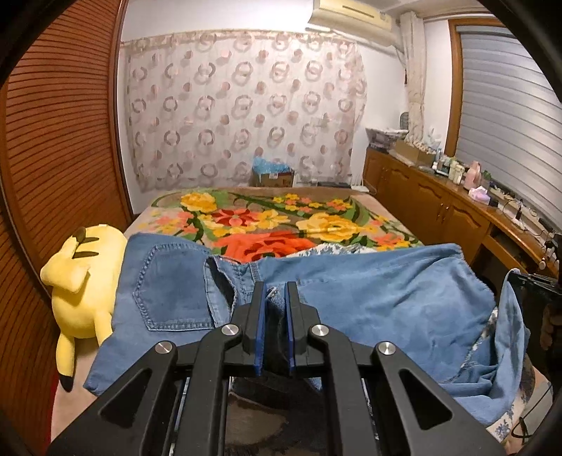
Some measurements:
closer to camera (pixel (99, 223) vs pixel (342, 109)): Pixel (99, 223).
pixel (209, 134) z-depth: 1.69 metres.
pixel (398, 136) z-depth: 1.65 metres.
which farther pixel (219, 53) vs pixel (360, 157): Pixel (360, 157).
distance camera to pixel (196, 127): 1.63 metres.
